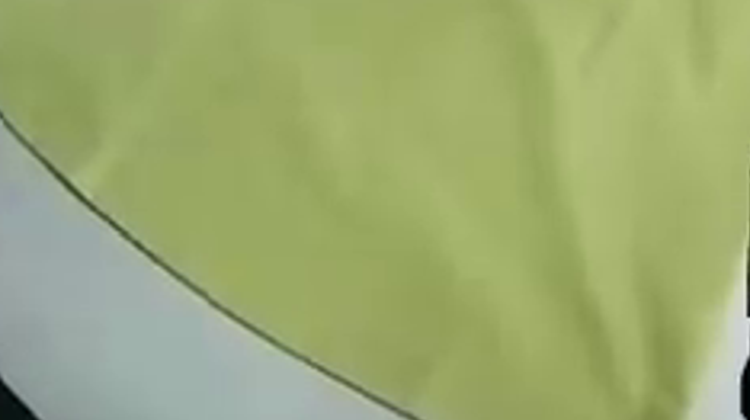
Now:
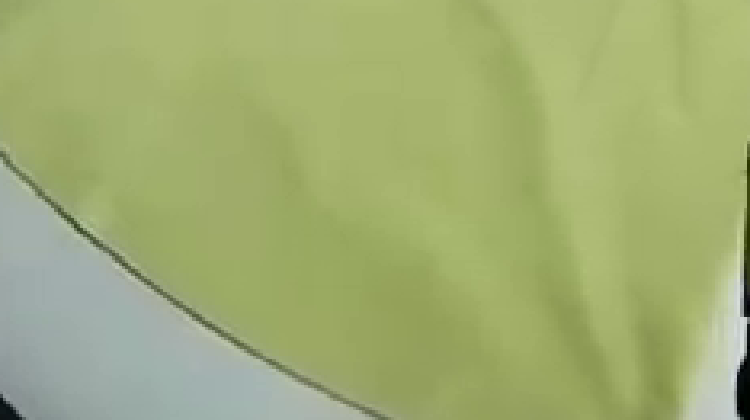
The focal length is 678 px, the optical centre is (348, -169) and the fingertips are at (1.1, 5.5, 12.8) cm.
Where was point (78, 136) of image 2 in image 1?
[83, 101]
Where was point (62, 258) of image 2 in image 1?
[63, 224]
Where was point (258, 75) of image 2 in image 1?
[268, 43]
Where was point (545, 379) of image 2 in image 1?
[550, 368]
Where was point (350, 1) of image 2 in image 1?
out of view
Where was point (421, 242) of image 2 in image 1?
[427, 221]
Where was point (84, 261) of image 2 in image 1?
[85, 228]
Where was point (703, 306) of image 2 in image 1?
[711, 301]
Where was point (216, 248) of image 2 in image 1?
[219, 219]
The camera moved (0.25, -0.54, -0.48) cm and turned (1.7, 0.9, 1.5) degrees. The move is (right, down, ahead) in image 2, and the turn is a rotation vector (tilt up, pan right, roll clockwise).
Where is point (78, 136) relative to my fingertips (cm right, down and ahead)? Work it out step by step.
Same point in image 1: (83, 101)
Lens distortion: too large to triangulate
Estimated depth ≈ 22.0 cm
Right of the camera ≈ -10.1 cm
Down from the camera ≈ 11.4 cm
Offset = (right, down, depth) - fingertips = (-10.1, 11.4, 22.0) - (1.1, 5.5, 12.8) = (-11.2, 5.9, 9.2) cm
Would closing now pinch that exact spot? no
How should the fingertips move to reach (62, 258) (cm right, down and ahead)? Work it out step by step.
Same point in image 1: (63, 224)
Lens distortion: too large to triangulate
Estimated depth ≈ 18.1 cm
Right of the camera ≈ -9.7 cm
Down from the camera ≈ 14.5 cm
Offset = (right, down, depth) - fingertips = (-9.7, 14.5, 18.1) - (1.1, 5.5, 12.8) = (-10.8, 9.0, 5.3) cm
Would closing now pinch that exact spot? no
